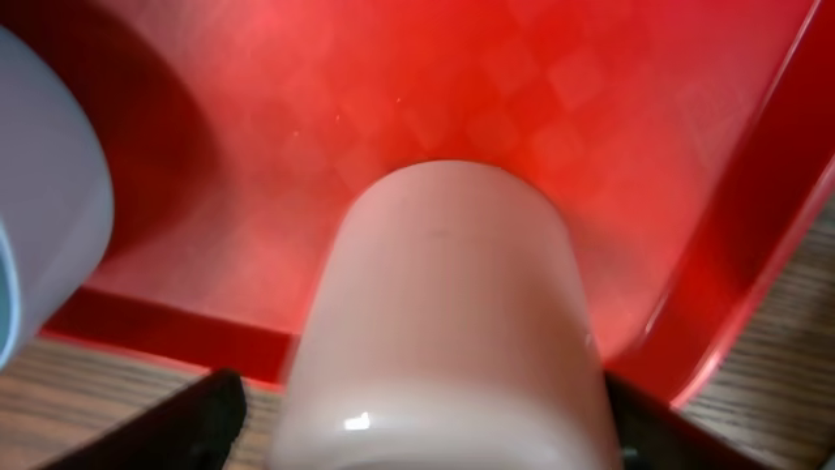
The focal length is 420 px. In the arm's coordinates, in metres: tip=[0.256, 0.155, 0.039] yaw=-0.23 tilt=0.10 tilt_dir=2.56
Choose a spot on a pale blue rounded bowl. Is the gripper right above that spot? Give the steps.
Pale blue rounded bowl: pixel (46, 209)
Where the gripper would land: (427, 282)
Gap right in the picture ≈ -0.099 m
Gap up in the picture ≈ 0.032 m
Picture right, in the arm's axes = (cos(yaw), sin(yaw)) = (cos(-0.23), sin(-0.23)) = (0.974, -0.228)
Picture up, in the arm's axes = (-sin(yaw), cos(yaw)) = (0.228, 0.974)
Move = gap right × picture right + gap up × picture up = -0.099 × (0.974, -0.228) + 0.032 × (0.228, 0.974) = (-0.089, 0.054) m
Goal = tip + move = (0.256, 0.155) + (-0.089, 0.054) = (0.167, 0.209) m
Distance to move = √((-0.089)² + 0.054²) = 0.104 m
Lined up (within 0.02 m)? 0.104 ≥ 0.02, so no
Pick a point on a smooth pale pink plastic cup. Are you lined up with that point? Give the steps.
Smooth pale pink plastic cup: pixel (444, 313)
Where the gripper would land: (427, 282)
Gap right in the picture ≈ 0.007 m
Gap up in the picture ≈ 0.027 m (as if seen from straight overhead; perspective puts the point's pixel below the landing spot)
Picture right, in the arm's axes = (cos(yaw), sin(yaw)) = (cos(-0.23), sin(-0.23)) = (0.974, -0.228)
Picture up, in the arm's axes = (-sin(yaw), cos(yaw)) = (0.228, 0.974)
Move = gap right × picture right + gap up × picture up = 0.007 × (0.974, -0.228) + 0.027 × (0.228, 0.974) = (0.013, 0.025) m
Goal = tip + move = (0.256, 0.155) + (0.013, 0.025) = (0.269, 0.180) m
Distance to move = √(0.013² + 0.025²) = 0.028 m
Lined up (within 0.02 m)? 0.028 ≥ 0.02, so no
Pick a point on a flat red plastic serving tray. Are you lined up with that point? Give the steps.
Flat red plastic serving tray: pixel (393, 103)
Where the gripper would land: (427, 282)
Gap right in the picture ≈ -0.010 m
Gap up in the picture ≈ 0.057 m
Picture right, in the arm's axes = (cos(yaw), sin(yaw)) = (cos(-0.23), sin(-0.23)) = (0.974, -0.228)
Picture up, in the arm's axes = (-sin(yaw), cos(yaw)) = (0.228, 0.974)
Move = gap right × picture right + gap up × picture up = -0.010 × (0.974, -0.228) + 0.057 × (0.228, 0.974) = (0.003, 0.058) m
Goal = tip + move = (0.256, 0.155) + (0.003, 0.058) = (0.259, 0.213) m
Distance to move = √(0.003² + 0.058²) = 0.058 m
Lined up (within 0.02 m)? 0.058 ≥ 0.02, so no
